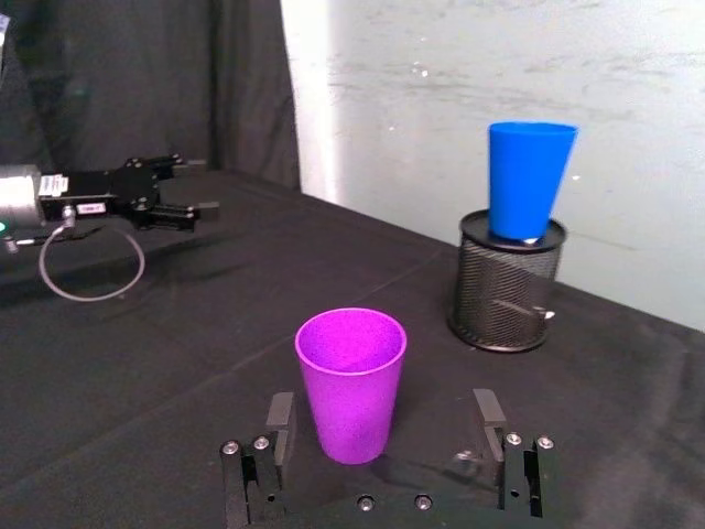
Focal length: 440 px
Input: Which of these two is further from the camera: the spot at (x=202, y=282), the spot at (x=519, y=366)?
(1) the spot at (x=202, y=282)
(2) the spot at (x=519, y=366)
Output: (1) the spot at (x=202, y=282)
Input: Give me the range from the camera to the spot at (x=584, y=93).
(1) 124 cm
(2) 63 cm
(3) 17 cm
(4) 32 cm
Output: (2) 63 cm
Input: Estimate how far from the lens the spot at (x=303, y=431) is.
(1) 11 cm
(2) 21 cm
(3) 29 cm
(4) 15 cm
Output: (3) 29 cm
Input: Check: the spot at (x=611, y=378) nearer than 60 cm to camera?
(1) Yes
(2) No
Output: (1) Yes
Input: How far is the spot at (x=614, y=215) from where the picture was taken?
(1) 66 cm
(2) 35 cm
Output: (1) 66 cm
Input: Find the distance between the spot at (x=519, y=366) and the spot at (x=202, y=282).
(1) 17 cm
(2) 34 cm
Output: (2) 34 cm
